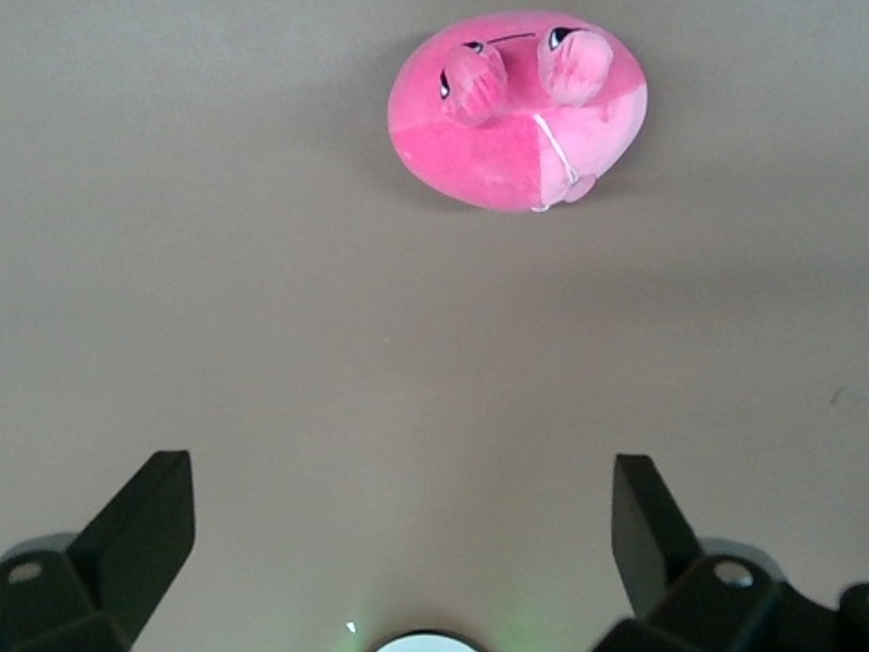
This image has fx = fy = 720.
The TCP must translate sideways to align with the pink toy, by 2.2 inches right.
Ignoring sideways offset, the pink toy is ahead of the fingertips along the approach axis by 12.3 inches.
